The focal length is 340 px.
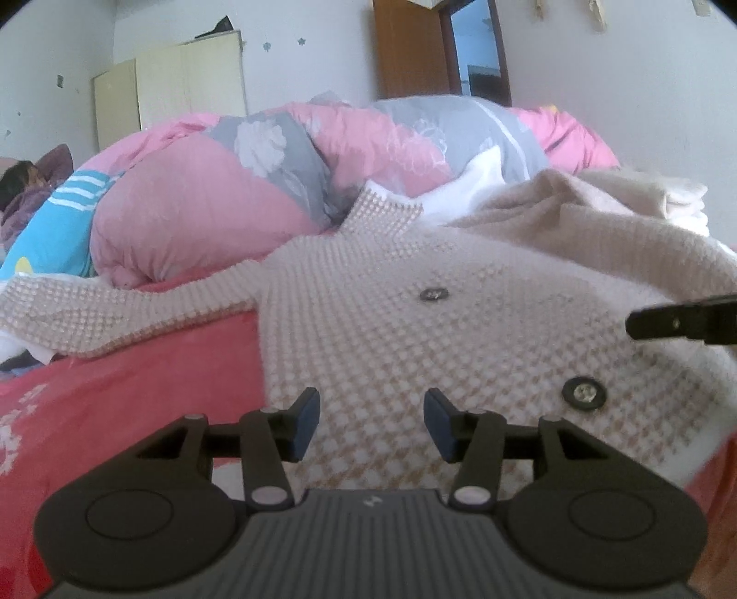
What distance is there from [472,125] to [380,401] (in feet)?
1.95

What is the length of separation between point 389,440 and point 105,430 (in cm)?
22.1

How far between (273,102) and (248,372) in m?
2.60

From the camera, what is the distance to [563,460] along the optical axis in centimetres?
6.9

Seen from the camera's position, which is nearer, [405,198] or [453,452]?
[453,452]

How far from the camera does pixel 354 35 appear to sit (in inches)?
81.76

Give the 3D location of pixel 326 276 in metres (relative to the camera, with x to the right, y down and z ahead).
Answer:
(-0.053, -0.049, 0.422)

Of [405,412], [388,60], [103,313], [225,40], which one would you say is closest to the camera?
[405,412]

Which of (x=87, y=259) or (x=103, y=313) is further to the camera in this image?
(x=87, y=259)

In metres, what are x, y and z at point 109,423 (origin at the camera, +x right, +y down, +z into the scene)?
(-0.208, 0.085, 0.210)

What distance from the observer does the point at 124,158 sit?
46.9 centimetres

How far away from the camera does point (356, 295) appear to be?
0.36 m

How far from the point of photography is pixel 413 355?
23.7 cm

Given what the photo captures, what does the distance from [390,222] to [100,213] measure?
51.5cm

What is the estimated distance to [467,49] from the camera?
2084 mm

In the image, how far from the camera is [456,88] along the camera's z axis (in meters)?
2.31

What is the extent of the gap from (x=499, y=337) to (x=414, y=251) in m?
0.25

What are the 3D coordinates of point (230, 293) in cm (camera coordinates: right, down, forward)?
(-17.5, -2.9, 41.0)

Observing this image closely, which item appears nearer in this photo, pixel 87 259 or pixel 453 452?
pixel 453 452

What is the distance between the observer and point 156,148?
50.6cm

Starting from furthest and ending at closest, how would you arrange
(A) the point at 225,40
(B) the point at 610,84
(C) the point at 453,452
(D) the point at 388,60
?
(D) the point at 388,60
(A) the point at 225,40
(B) the point at 610,84
(C) the point at 453,452

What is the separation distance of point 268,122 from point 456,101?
0.37 m

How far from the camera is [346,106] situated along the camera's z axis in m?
0.60
